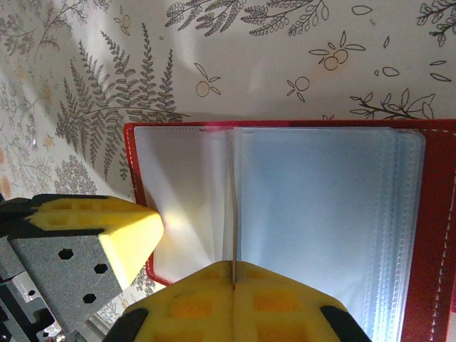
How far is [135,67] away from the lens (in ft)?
0.551

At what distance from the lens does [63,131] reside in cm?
23.5

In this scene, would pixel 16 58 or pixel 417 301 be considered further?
pixel 16 58

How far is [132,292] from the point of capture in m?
0.211

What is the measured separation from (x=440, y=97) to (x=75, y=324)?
0.183 metres

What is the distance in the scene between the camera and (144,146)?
166mm

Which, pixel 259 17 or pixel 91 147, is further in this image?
pixel 91 147

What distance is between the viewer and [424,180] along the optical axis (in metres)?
0.087

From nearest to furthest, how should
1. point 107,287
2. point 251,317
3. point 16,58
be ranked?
point 251,317 → point 107,287 → point 16,58

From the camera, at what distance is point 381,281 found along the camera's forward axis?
9.8cm

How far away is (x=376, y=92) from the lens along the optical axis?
9.6cm

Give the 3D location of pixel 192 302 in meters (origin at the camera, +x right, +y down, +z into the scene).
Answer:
(-0.010, 0.034, 0.072)

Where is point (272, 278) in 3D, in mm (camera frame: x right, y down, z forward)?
(12, 30, 77)

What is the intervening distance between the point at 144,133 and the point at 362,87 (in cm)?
11.8

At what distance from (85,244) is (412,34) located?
0.152 m

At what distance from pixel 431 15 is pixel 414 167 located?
0.046 meters

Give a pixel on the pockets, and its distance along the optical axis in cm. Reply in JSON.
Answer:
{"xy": [320, 215], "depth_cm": 10.7}

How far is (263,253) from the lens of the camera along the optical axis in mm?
128
